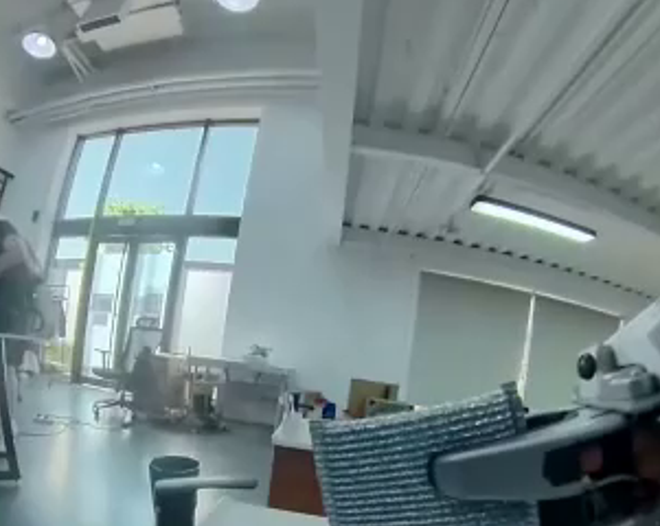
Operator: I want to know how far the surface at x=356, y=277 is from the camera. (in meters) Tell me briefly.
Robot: Depth: 4.4 metres.
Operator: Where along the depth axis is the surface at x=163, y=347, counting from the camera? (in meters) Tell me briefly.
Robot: Around 4.1 metres.
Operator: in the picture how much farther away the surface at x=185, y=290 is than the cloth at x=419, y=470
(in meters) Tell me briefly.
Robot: Roughly 4.3 metres.
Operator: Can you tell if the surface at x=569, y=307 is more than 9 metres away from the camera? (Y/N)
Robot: N
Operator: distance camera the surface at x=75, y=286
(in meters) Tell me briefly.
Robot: I'd estimate 4.4 metres.
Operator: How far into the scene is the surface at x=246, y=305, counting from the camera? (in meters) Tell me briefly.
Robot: Close to 4.2 metres.
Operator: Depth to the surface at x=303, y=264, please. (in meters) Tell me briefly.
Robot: I'd estimate 4.4 metres.
